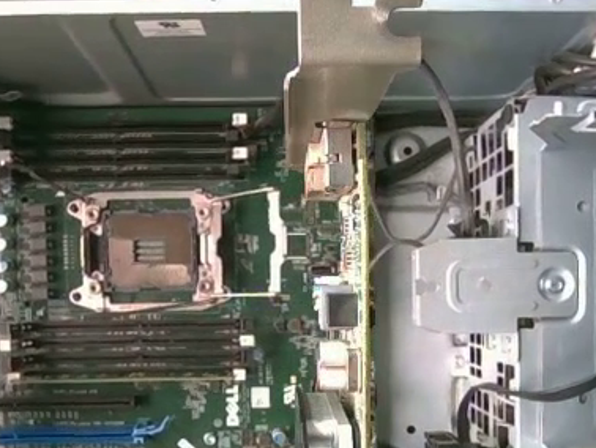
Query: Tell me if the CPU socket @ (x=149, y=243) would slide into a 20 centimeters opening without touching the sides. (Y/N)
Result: Y.
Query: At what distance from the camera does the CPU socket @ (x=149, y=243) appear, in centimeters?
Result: Somewhere near 39.3 centimeters.
